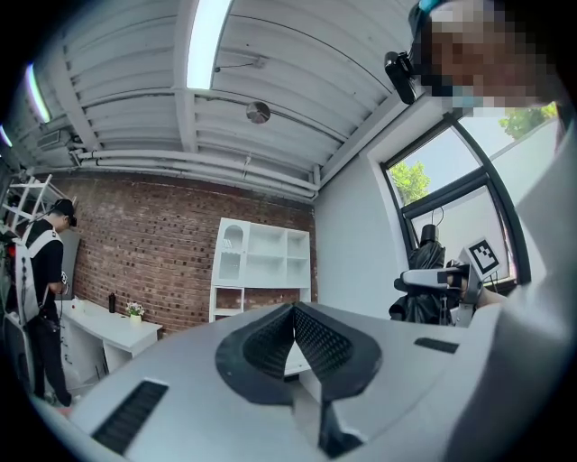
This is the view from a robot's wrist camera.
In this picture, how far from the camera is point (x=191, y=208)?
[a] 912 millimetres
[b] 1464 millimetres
b
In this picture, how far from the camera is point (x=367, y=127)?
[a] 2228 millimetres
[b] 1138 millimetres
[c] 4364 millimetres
b
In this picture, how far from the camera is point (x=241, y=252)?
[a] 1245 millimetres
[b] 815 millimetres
a
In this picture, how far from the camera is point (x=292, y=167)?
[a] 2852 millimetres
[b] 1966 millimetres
b
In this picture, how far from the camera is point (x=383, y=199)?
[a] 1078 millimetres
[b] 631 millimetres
a
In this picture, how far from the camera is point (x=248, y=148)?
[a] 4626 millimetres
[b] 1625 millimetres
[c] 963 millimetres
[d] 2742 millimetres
b
